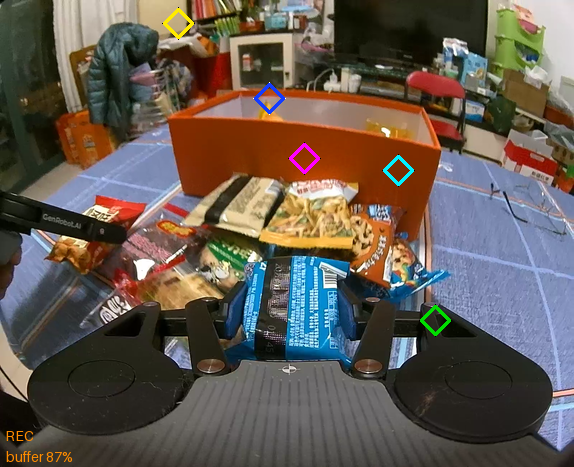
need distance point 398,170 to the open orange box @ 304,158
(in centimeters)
8.3 centimeters
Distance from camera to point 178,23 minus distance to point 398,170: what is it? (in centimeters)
144.8 centimeters
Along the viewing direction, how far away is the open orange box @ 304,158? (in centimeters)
23.6 centimeters
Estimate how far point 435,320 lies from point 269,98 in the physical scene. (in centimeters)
38.5 centimeters
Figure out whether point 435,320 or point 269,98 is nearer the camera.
point 435,320
